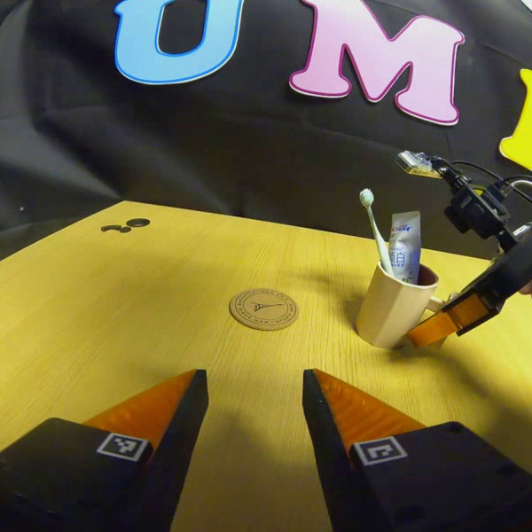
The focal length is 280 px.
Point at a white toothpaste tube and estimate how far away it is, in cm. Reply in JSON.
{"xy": [403, 244], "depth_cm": 30.3}
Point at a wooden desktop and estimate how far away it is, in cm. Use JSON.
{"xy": [93, 322], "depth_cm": 28.5}
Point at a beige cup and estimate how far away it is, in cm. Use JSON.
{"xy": [390, 313], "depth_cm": 28.4}
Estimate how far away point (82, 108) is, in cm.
50.3
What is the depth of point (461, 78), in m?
0.364
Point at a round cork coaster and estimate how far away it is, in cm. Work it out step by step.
Pixel: (263, 309)
Edges: (230, 309), (298, 309)
Apparent size = 298 - 230 = 68 px
Real size: about 9.0 cm
Depth = focal length * real size / apparent size = 280 * 9.0 / 68 = 37.1 cm
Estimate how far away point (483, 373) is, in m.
0.239
